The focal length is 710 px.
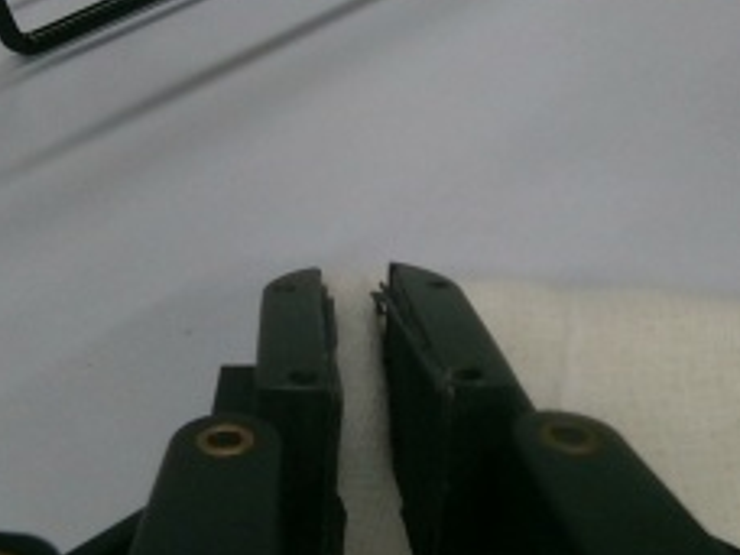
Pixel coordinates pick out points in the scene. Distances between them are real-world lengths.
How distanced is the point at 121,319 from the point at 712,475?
0.301ft

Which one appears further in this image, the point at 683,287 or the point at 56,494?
the point at 683,287

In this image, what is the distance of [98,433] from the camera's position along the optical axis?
0.109 meters

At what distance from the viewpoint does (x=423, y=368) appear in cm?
8.0

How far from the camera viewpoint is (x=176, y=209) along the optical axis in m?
0.129

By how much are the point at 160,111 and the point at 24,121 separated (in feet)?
0.088

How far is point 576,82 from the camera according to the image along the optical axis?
0.516 feet

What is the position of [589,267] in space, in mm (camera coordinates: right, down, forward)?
(40, -2, 137)

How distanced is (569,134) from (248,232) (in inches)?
2.74

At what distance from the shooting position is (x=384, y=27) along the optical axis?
0.515 ft

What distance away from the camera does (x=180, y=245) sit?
0.413 ft

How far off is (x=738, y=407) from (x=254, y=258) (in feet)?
0.256

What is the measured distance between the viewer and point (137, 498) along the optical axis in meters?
0.105

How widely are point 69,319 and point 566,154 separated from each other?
101 mm

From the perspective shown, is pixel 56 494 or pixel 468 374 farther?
pixel 56 494

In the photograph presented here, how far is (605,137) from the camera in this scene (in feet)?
0.497

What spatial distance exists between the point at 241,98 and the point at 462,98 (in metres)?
0.046

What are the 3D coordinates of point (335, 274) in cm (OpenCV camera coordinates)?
(-0.6, -0.1, 12.7)

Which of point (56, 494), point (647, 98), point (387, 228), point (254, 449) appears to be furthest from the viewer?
point (647, 98)

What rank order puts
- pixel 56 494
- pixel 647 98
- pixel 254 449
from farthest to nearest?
1. pixel 647 98
2. pixel 56 494
3. pixel 254 449

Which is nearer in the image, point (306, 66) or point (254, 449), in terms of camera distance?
point (254, 449)

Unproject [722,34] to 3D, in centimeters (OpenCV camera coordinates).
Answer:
(7.9, -5.5, 17.0)

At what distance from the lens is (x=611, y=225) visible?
14.2 cm
